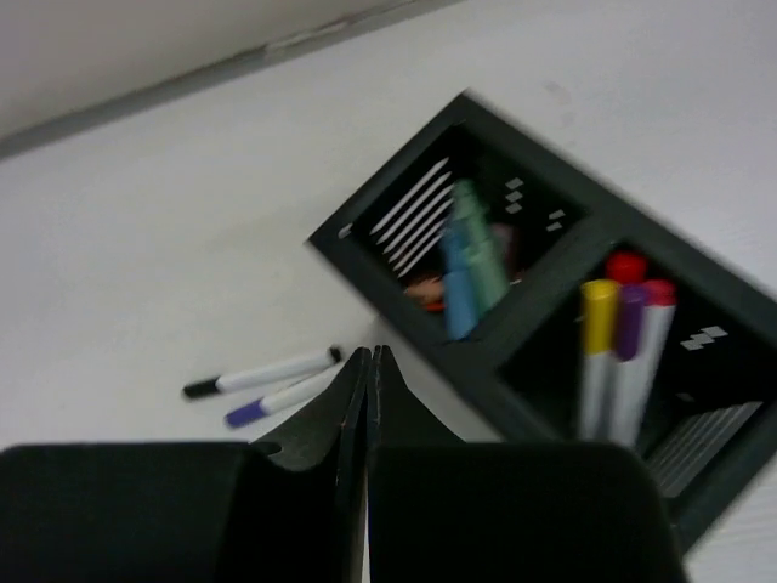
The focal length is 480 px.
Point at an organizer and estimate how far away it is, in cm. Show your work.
Position in the image: (708, 436)
Opposite edges: (489, 421), (636, 209)
Size in the image = sqrt((636 - 489)^2 + (421 - 209)^2) = 258 px
Real size ≈ 10.3 cm
Distance from the camera = focal length * real size / size in the image = 480 * 10.3 / 258 = 19.2 cm
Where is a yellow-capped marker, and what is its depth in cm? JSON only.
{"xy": [600, 292], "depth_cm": 18.4}
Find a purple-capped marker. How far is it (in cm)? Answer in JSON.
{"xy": [633, 298], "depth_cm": 18.0}
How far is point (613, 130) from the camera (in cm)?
34.6
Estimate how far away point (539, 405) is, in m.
0.293
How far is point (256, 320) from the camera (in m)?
0.362
